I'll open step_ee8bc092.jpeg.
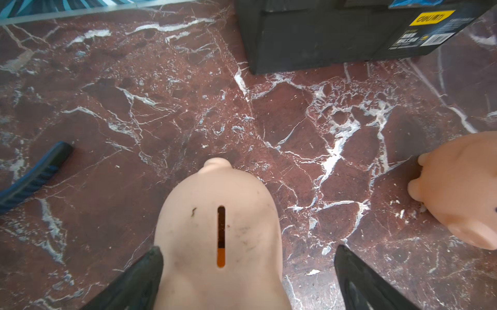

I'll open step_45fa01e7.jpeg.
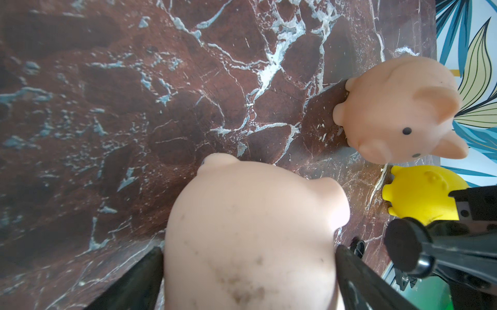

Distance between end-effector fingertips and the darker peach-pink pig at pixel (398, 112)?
187 mm
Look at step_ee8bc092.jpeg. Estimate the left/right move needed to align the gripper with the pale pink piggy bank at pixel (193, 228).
left 33 mm
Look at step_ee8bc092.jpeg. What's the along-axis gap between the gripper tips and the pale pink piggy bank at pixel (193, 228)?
14 mm
